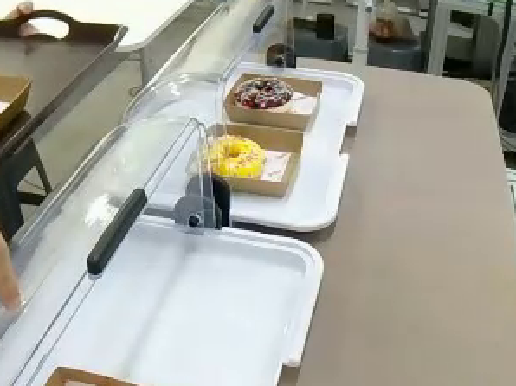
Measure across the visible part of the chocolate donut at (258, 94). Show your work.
Real size ≈ 8.8 cm
Opposite edges: (236, 93), (291, 93)
Apparent size = 291 − 236 = 55 px
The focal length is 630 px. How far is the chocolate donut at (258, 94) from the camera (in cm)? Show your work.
Depth = focal length × real size / apparent size = 630 × 8.8 / 55 = 100.8 cm
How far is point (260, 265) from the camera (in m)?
0.72
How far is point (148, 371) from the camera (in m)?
0.60
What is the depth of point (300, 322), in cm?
63.5
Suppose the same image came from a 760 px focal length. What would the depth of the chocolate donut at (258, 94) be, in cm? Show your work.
Depth = focal length × real size / apparent size = 760 × 8.8 / 55 = 121.6 cm
